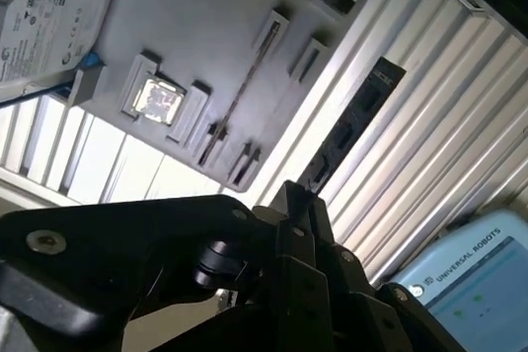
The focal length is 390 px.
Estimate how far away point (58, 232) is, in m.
0.075
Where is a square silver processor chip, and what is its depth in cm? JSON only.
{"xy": [158, 101], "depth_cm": 33.3}
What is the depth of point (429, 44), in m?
0.325
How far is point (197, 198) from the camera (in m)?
0.109
